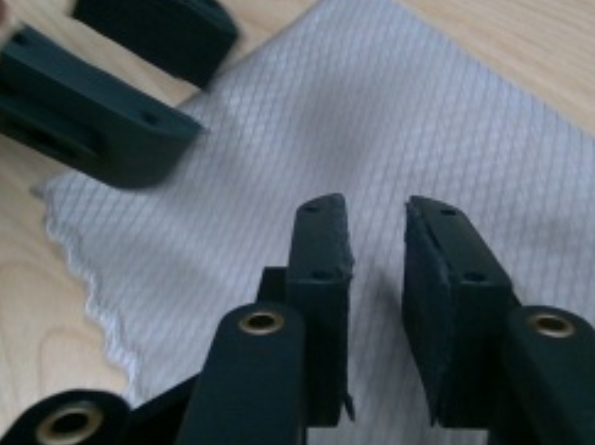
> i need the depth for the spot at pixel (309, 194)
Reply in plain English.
It's 13.8cm away.
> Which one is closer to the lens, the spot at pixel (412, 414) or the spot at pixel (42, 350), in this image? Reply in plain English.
Pretty sure it's the spot at pixel (412, 414).
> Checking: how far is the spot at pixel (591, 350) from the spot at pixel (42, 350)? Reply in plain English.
Best guess: 12.7cm.
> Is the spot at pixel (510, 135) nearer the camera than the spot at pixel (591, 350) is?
no
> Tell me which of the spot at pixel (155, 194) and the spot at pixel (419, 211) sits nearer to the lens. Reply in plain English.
The spot at pixel (419, 211), it seems.
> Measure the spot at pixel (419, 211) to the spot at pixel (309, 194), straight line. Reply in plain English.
~5.1cm
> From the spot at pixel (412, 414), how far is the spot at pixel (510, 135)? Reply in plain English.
About 7.2cm apart.
